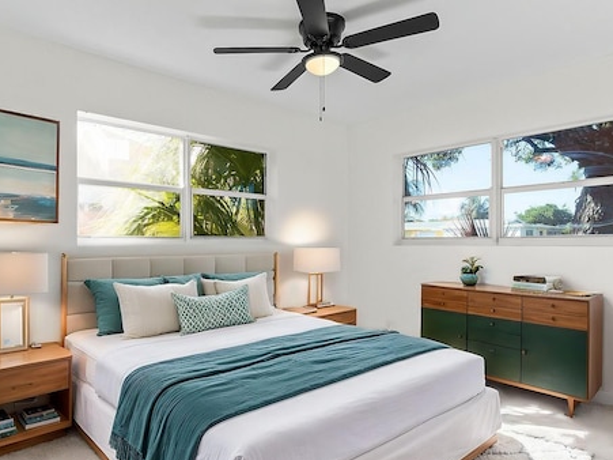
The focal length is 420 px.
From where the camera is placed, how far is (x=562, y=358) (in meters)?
3.32

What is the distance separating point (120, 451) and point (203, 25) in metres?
2.61

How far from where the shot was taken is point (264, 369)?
210 cm

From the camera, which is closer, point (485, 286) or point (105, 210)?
point (105, 210)

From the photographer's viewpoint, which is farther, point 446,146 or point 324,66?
point 446,146

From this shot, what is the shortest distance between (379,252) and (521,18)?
265cm

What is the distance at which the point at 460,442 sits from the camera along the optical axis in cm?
233

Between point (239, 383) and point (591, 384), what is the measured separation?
9.07ft

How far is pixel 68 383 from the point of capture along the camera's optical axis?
249 centimetres

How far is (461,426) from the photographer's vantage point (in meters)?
2.34

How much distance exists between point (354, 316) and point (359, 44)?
2.80 meters

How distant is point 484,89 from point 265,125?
211cm

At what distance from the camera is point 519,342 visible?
352 cm

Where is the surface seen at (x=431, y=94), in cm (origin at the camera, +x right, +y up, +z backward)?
(120, 131, -433)

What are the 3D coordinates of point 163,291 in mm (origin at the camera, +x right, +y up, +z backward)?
(-1038, -449, -2933)

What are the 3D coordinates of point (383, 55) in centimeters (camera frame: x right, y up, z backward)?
(58, 134, -339)

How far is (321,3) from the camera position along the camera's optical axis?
7.08 feet

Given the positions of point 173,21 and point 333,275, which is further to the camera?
point 333,275

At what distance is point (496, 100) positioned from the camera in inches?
163

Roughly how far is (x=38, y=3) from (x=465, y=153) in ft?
12.7

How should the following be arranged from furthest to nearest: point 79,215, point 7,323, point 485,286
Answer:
point 485,286
point 79,215
point 7,323

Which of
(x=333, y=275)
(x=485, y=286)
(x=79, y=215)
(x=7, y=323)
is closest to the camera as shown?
(x=7, y=323)

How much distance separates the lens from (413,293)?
183 inches
